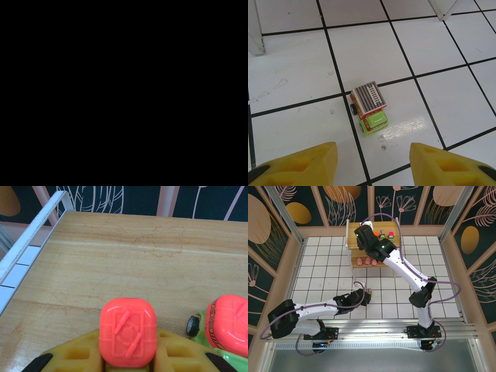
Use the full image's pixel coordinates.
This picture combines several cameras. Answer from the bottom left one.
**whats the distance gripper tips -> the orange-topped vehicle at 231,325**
0.055 meters

